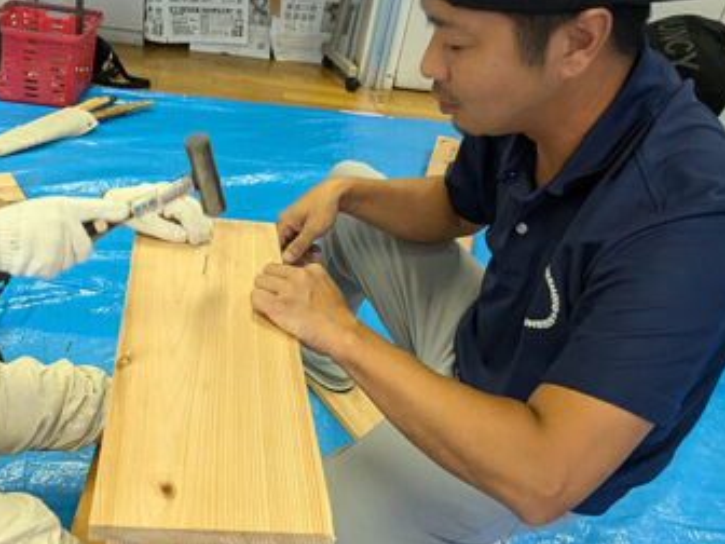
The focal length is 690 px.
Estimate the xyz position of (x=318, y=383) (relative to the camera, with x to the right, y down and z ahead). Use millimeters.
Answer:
(-135, 318, 1951)

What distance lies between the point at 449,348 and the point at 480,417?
22.1 inches

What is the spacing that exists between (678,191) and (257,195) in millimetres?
1988

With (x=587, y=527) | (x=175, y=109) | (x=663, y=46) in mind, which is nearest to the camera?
(x=587, y=527)

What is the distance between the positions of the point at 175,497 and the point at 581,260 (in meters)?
0.66

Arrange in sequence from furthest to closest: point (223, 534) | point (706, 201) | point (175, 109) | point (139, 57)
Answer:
point (139, 57) > point (175, 109) > point (706, 201) > point (223, 534)

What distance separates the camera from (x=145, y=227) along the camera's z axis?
1.29 meters

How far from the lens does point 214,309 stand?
3.80 feet

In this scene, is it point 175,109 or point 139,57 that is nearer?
point 175,109

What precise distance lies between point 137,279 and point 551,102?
0.75 meters

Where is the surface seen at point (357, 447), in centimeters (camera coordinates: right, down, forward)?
(-2, 35, 136)

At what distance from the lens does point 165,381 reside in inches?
38.6

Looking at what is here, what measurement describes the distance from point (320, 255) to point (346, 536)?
2.60 feet

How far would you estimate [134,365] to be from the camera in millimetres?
999

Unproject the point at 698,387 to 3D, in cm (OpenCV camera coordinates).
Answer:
(49, 17, 112)

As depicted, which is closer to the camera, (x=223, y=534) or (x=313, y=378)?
(x=223, y=534)

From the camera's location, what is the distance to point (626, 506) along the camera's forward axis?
6.12 feet

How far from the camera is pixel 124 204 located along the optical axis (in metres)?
1.04

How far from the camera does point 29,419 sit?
1.32m

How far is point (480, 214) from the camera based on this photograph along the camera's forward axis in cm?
154

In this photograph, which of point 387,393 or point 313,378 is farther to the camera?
point 313,378

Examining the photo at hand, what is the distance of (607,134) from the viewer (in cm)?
111

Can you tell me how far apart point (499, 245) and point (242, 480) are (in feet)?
2.24
